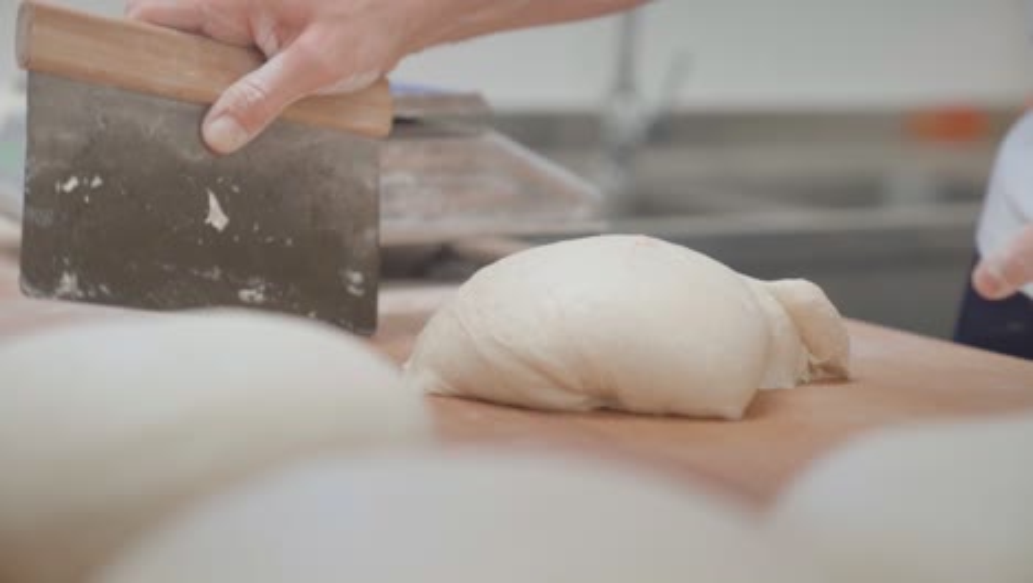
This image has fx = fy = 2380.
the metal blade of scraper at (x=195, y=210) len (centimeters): 16.9
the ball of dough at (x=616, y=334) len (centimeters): 18.1
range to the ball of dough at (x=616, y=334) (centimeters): 101.5
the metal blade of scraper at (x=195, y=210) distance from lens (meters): 1.131
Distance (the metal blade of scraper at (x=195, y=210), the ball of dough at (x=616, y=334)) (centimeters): 23.5
